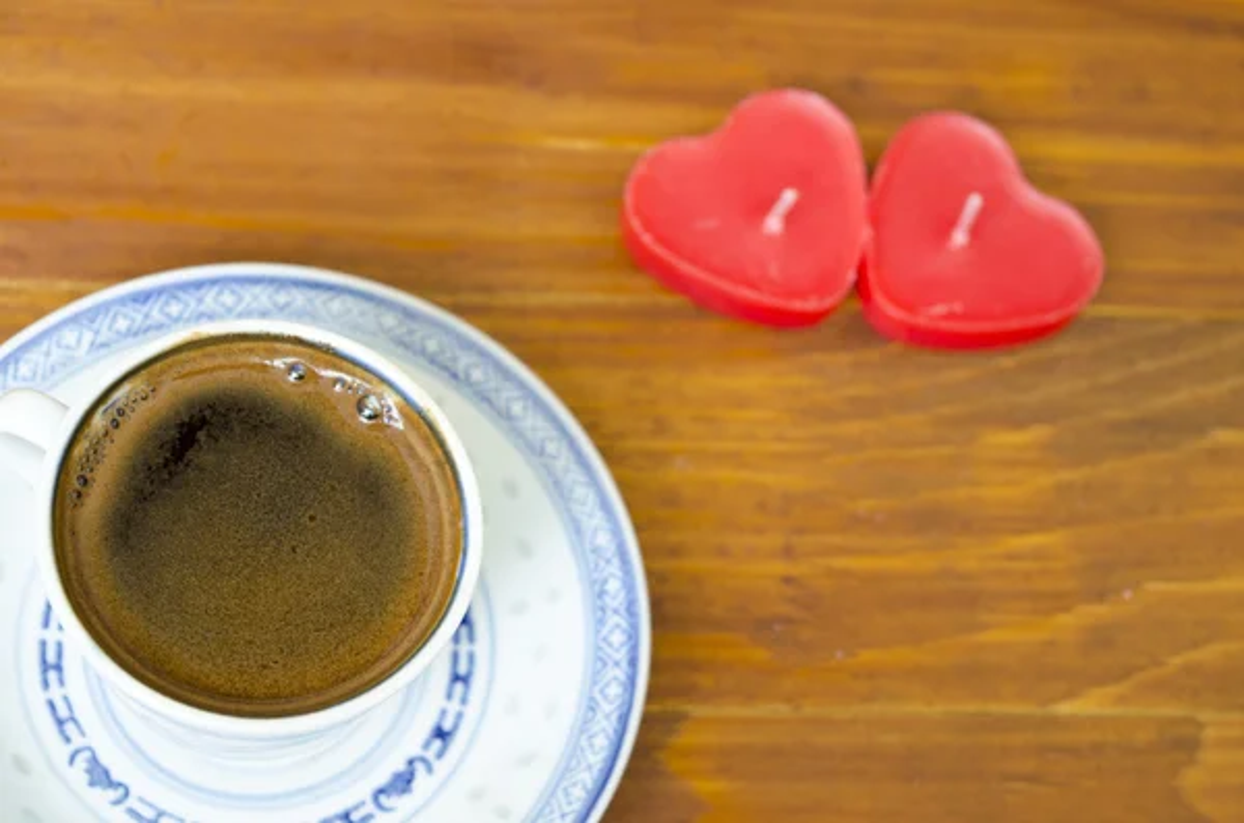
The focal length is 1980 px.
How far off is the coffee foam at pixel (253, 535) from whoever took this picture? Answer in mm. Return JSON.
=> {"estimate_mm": 278}
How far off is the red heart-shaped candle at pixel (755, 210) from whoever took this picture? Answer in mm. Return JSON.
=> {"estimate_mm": 325}
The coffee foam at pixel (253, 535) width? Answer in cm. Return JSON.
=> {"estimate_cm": 5.6}
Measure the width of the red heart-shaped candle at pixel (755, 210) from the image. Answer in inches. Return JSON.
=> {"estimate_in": 1.6}
